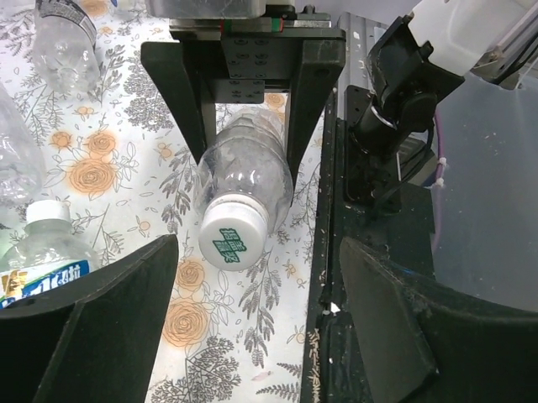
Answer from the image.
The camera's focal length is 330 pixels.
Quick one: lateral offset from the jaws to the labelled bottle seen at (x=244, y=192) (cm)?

Left by 0.7cm

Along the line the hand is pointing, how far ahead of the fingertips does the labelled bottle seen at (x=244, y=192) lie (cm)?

2.3cm

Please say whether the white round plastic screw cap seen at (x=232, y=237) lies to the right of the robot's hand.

No

